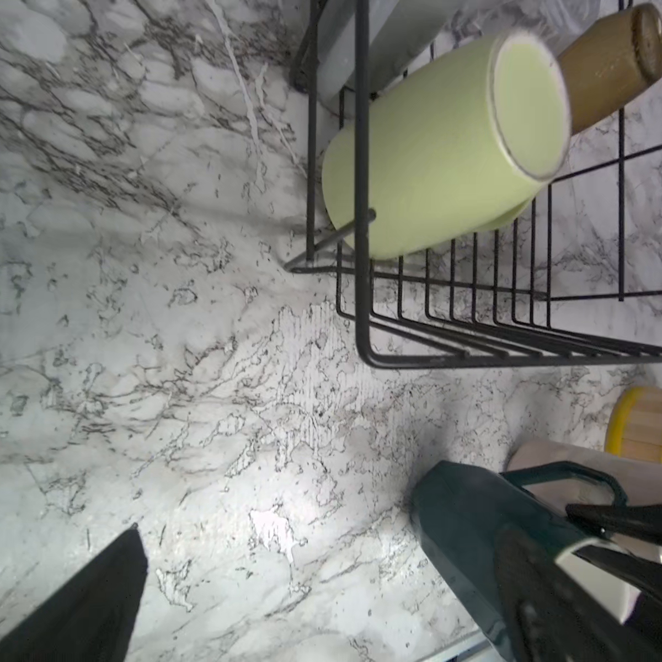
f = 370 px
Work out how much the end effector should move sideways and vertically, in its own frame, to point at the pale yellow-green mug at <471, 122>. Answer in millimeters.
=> right: 62, up: 93
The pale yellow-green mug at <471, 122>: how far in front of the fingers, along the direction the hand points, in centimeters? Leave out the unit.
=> 10.2
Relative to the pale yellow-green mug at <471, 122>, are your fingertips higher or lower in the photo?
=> lower
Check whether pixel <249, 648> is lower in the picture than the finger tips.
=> yes
